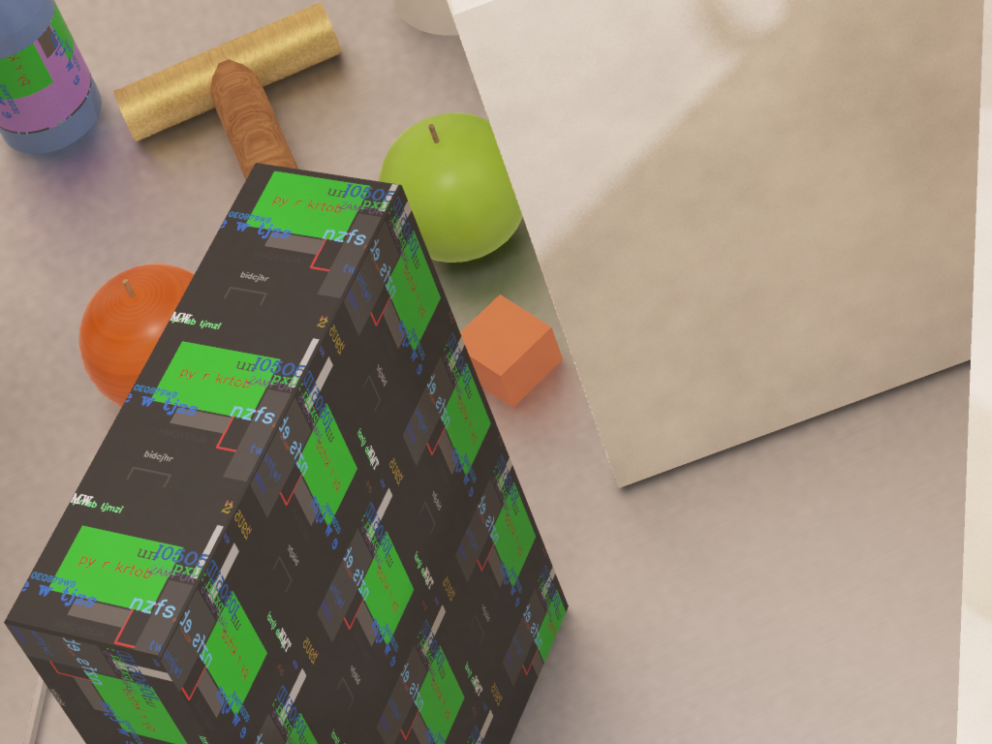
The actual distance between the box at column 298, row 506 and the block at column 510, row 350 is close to 31 centimeters.
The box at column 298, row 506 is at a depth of 95 centimeters.
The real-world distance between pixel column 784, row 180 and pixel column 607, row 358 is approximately 11 centimeters.
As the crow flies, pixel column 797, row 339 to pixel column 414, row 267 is 23 centimeters.
